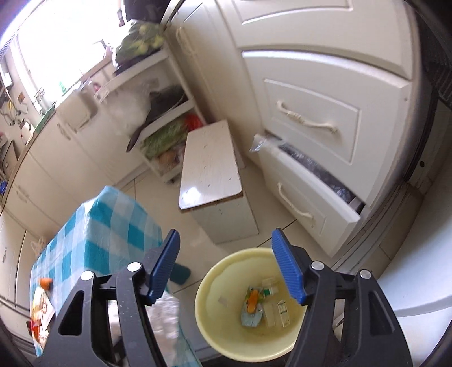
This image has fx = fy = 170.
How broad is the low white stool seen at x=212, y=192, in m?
0.168 m, roughly.

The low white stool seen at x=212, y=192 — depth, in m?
Close to 0.429 m.

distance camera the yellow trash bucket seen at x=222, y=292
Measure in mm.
About 347 mm.

